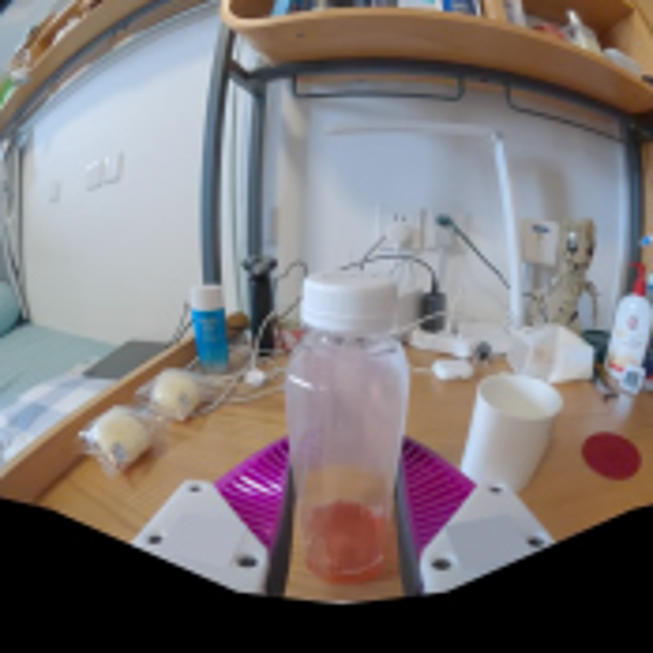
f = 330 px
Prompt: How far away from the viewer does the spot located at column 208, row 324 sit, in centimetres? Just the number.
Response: 42.0

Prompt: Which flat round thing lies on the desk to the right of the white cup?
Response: A dark red disc lies on the desk to the right of the white cup.

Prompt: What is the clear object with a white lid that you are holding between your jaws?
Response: Bottle

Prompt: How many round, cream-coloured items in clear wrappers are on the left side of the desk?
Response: There are two round, cream-coloured items in clear wrappers.

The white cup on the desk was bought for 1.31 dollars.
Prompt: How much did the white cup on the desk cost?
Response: 1.31 dollars

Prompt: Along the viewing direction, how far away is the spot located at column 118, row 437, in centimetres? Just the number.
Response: 24.4

